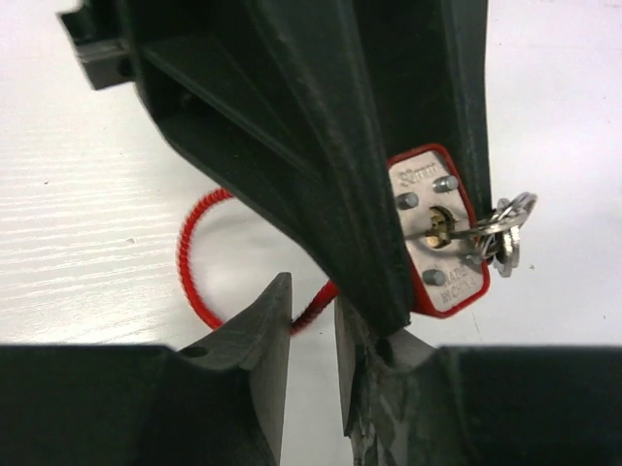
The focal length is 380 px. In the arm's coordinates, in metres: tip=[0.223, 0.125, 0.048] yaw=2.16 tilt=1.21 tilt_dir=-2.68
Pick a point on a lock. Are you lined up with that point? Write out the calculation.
Lock: at (442, 244)
Going straight down, the gripper lands at: (312, 284)
Error right in the image ≈ 0.003 m
Error up in the image ≈ -0.007 m (measured in the arm's xy plane; from this camera angle, the point appears above the landing spot)
Image right, in the arm's axes = (cos(yaw), sin(yaw)) = (cos(2.16), sin(2.16)) = (-0.556, 0.831)
Image up, in the arm's axes = (-sin(yaw), cos(yaw)) = (-0.831, -0.556)
Move = error right × image right + error up × image up = 0.003 × (-0.556, 0.831) + (-0.007) × (-0.831, -0.556) = (0.004, 0.006) m
Goal = tip + move = (0.223, 0.125) + (0.004, 0.006) = (0.227, 0.131) m
Length of the move = √(0.004² + 0.006²) = 0.007 m
Lined up (within 0.02 m)? 0.007 < 0.02, so yes
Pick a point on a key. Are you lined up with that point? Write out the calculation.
Key: at (486, 234)
Going straight down, the gripper lands at: (312, 284)
Error right in the image ≈ 0.009 m
Error up in the image ≈ -0.006 m (measured in the arm's xy plane; from this camera angle, the point appears above the landing spot)
Image right, in the arm's axes = (cos(yaw), sin(yaw)) = (cos(2.16), sin(2.16)) = (-0.556, 0.831)
Image up, in the arm's axes = (-sin(yaw), cos(yaw)) = (-0.831, -0.556)
Move = error right × image right + error up × image up = 0.009 × (-0.556, 0.831) + (-0.006) × (-0.831, -0.556) = (0.000, 0.011) m
Goal = tip + move = (0.223, 0.125) + (0.000, 0.011) = (0.223, 0.136) m
Length of the move = √(0.000² + 0.011²) = 0.011 m
Lined up (within 0.02 m)? 0.011 < 0.02, so yes
